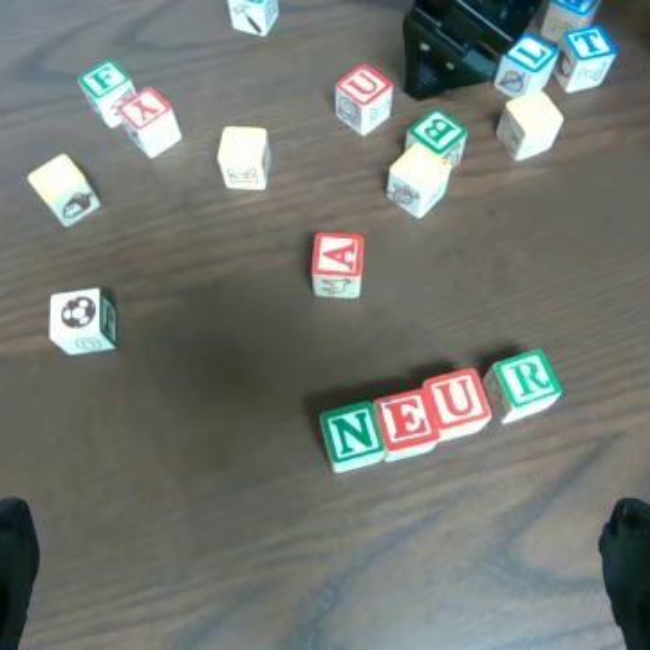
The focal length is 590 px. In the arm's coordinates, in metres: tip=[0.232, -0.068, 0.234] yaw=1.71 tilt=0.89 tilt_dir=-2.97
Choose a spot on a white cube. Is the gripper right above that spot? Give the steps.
White cube: at (147, 111)
Where the gripper would land: (325, 575)
Gap right in the picture: about -0.124 m
Gap up in the picture: about 0.298 m
Picture right, in the arm's axes = (cos(yaw), sin(yaw)) = (cos(1.71), sin(1.71)) = (-0.139, 0.990)
Picture up, in the arm's axes = (-sin(yaw), cos(yaw)) = (-0.990, -0.139)
Move = gap right * picture right + gap up * picture up = -0.124 * (-0.139, 0.990) + 0.298 * (-0.990, -0.139) = (-0.278, -0.164) m
New position = tip + move = (0.232, -0.068) + (-0.278, -0.164) = (-0.046, -0.232) m
Length of the move = sqrt((-0.278)^2 + (-0.164)^2) = 0.323 m
Lined up (within 0.02 m)? 0.323 >= 0.02, so no
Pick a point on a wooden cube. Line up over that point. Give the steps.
Wooden cube: at (58, 181)
Where the gripper would land: (325, 575)
Gap right in the picture: about -0.176 m
Gap up in the picture: about 0.240 m
Picture right, in the arm's axes = (cos(yaw), sin(yaw)) = (cos(1.71), sin(1.71)) = (-0.139, 0.990)
Picture up, in the arm's axes = (-sin(yaw), cos(yaw)) = (-0.990, -0.139)
Move = gap right * picture right + gap up * picture up = -0.176 * (-0.139, 0.990) + 0.240 * (-0.990, -0.139) = (-0.213, -0.208) m
New position = tip + move = (0.232, -0.068) + (-0.213, -0.208) = (0.019, -0.276) m
Length of the move = sqrt((-0.213)^2 + (-0.208)^2) = 0.298 m
Lined up already (within 0.02 m)? 0.298 >= 0.02, so no
